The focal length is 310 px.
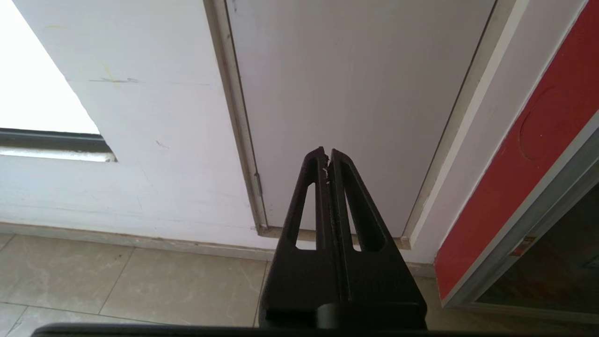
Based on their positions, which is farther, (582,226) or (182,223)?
(182,223)

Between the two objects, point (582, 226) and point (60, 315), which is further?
point (60, 315)

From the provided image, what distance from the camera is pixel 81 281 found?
1.24 metres

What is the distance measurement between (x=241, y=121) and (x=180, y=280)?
0.79 metres

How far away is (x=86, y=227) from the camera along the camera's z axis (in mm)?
1292

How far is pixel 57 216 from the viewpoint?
125.8cm

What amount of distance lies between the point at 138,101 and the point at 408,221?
896 millimetres

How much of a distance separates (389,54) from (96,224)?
1.32m

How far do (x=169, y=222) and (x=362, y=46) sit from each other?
0.96 m

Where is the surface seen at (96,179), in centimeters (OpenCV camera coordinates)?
(-70.3, 3.7, 103.0)

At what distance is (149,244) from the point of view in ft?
4.25

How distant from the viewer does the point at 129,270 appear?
1264 mm

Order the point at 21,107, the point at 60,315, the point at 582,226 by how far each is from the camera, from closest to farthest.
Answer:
the point at 582,226 < the point at 21,107 < the point at 60,315

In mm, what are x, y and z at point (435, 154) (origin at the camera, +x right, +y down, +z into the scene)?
(362, -38, 818)

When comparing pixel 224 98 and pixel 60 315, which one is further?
pixel 60 315

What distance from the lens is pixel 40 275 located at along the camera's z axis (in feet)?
4.14

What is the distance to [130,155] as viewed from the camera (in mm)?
915

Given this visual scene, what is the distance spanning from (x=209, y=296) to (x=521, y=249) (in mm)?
1046

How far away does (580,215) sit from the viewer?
0.60m

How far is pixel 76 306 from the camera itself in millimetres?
1169

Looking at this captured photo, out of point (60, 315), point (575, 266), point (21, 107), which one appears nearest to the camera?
point (575, 266)

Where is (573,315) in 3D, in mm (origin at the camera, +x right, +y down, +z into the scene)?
(826, 450, 919)

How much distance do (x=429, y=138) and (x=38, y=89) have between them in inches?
43.65
